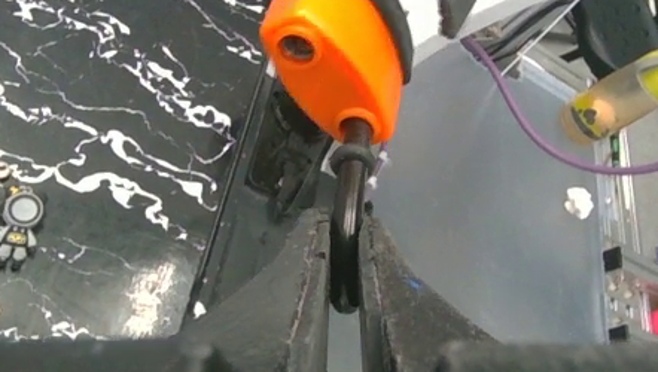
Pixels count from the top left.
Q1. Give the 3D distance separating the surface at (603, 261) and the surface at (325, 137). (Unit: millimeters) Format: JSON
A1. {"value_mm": 432}

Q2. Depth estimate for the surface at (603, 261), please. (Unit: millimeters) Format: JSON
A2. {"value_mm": 835}

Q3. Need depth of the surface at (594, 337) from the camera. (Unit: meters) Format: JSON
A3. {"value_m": 0.766}

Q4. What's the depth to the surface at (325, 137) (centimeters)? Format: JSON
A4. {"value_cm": 65.6}

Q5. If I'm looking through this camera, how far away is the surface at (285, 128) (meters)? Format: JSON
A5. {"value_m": 0.635}

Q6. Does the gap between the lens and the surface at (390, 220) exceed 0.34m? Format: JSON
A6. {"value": true}

